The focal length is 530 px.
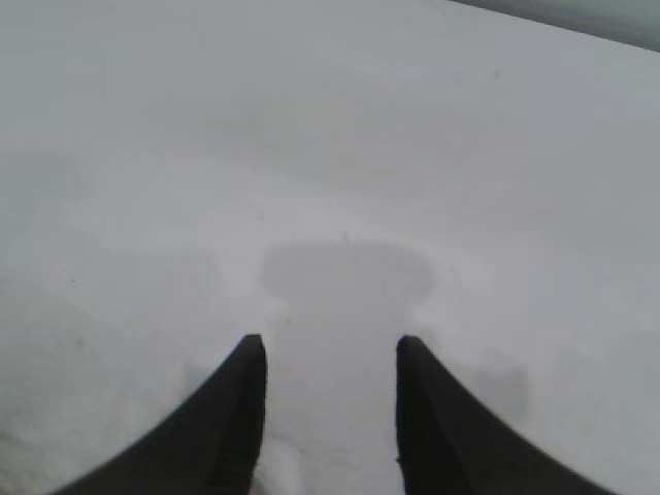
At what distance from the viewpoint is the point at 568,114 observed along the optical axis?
295 millimetres

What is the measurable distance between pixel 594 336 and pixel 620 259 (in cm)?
4.0

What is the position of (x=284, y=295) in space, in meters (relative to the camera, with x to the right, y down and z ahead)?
(-0.024, 0.029, 0.259)

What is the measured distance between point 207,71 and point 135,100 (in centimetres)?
4.3

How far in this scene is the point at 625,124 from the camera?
0.965ft

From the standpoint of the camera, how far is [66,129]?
0.287 metres

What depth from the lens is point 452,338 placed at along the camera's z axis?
0.825 ft

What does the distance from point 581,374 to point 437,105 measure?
0.155 m

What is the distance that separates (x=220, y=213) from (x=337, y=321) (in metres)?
0.081

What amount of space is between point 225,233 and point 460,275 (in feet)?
0.391

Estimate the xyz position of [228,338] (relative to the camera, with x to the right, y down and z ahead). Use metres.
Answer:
(-0.051, 0.050, 0.256)

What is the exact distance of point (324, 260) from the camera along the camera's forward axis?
0.864 ft

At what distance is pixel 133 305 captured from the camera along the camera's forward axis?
0.856ft

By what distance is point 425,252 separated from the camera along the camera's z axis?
0.872 ft

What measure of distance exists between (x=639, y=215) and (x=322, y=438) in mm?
192

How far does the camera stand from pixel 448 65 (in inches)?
12.01

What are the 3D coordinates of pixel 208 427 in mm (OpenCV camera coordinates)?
(-19, 30, 82)

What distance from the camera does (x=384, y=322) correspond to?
0.255 meters
